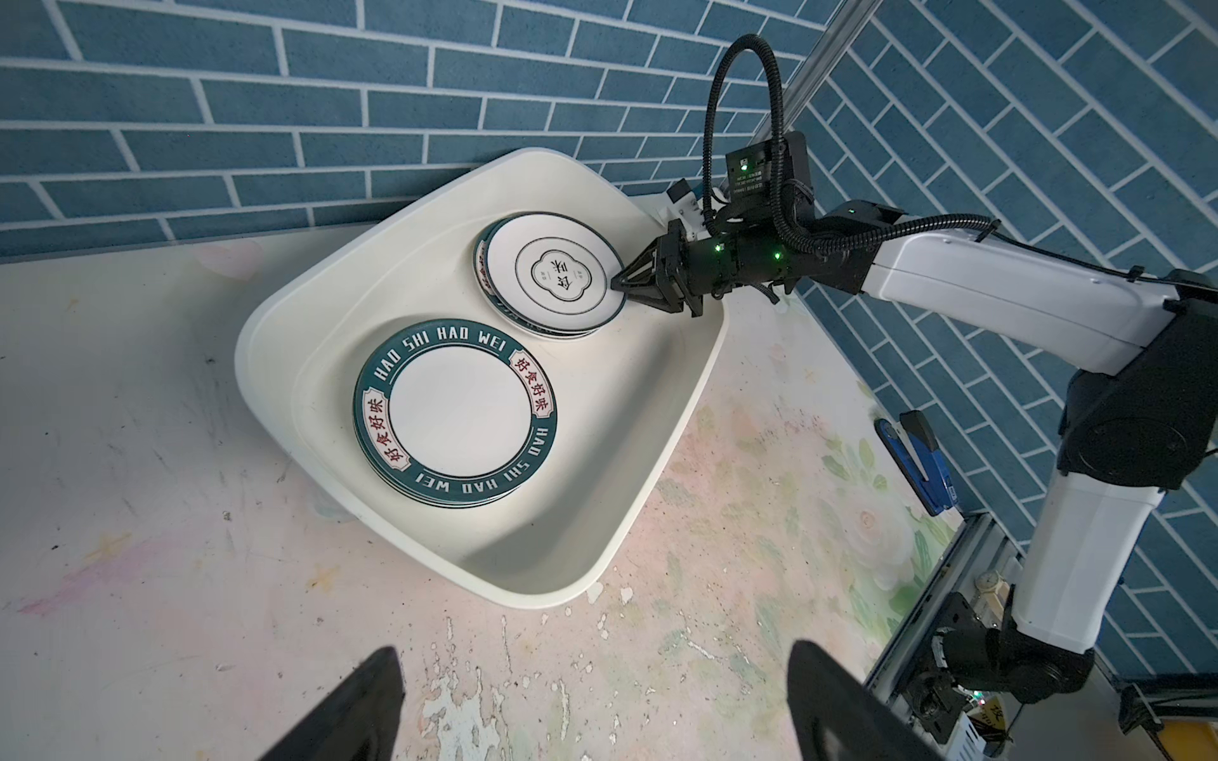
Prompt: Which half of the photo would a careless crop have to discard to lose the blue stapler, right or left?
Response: Right

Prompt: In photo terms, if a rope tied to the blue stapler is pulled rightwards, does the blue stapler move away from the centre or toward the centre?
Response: Away from the centre

